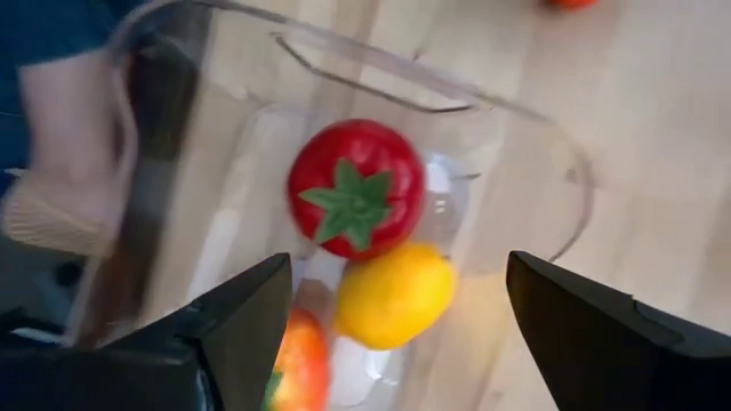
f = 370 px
Is the tomato at (355, 187) down or up from the yellow fruit at (393, 293), going by the image?
=> up
Keeping the tray at (537, 136) where it is, which way must the tomato at (355, 187) be moved to reach it, right or left?
=> right
If the robot picked up the yellow fruit at (393, 293), which way would it have to carry it in the image to reach the tray at (537, 136), down or up?
=> up
quick one: does the tray at (537, 136) move right or left to get to the yellow fruit at (393, 293)?
=> left
